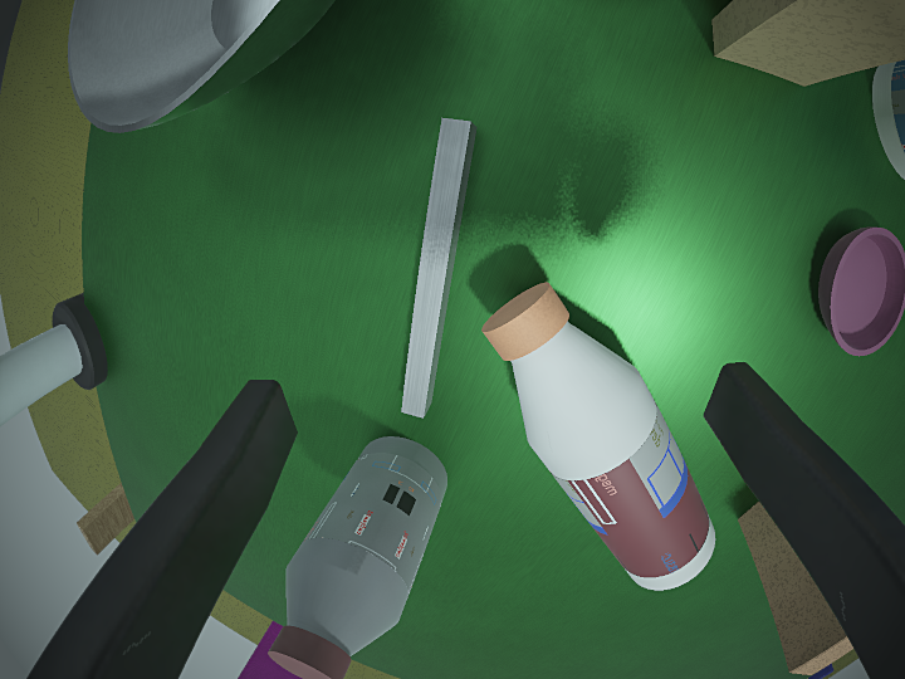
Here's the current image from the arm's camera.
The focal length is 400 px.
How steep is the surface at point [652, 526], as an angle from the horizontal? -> 9 deg
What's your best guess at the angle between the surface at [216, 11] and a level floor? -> 2 deg
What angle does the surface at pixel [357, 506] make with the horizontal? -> 90 deg
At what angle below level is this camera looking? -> 65 deg
